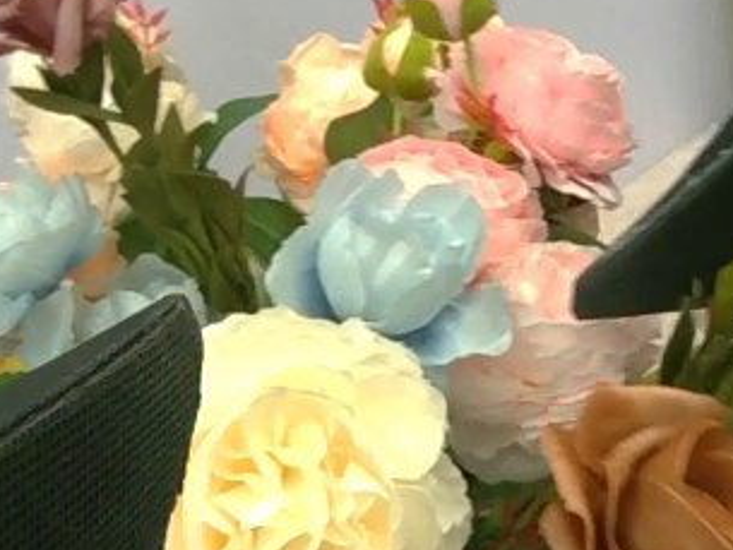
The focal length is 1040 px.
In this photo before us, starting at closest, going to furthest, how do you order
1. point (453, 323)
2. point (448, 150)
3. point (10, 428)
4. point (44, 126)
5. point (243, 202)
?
point (10, 428) → point (453, 323) → point (448, 150) → point (243, 202) → point (44, 126)

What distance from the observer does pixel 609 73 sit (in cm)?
33.6

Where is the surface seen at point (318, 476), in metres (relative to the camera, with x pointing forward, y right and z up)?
(0.197, -0.008, -0.037)

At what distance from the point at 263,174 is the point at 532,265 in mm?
196

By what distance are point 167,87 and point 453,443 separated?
0.672ft

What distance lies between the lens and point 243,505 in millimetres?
195

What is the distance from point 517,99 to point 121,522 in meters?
0.224

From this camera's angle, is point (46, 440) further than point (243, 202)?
No

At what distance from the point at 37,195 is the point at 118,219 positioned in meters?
0.050

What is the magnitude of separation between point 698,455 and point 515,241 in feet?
0.356

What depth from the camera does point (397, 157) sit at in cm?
30.8

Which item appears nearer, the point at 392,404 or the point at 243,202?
the point at 392,404

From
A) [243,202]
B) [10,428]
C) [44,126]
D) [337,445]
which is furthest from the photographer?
[44,126]

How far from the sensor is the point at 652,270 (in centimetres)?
27.2

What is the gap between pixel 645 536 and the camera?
0.688 feet

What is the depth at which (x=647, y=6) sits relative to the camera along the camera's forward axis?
1.046 m

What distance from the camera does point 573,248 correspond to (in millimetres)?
305

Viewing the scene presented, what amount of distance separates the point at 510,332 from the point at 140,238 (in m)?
0.171

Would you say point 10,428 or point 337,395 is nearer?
point 10,428

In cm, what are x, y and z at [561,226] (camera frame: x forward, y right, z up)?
(33.4, 6.4, 1.6)

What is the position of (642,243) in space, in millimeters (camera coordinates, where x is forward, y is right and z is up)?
(270, 74, 8)

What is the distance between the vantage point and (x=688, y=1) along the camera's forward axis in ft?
3.537

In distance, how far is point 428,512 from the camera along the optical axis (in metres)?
0.212
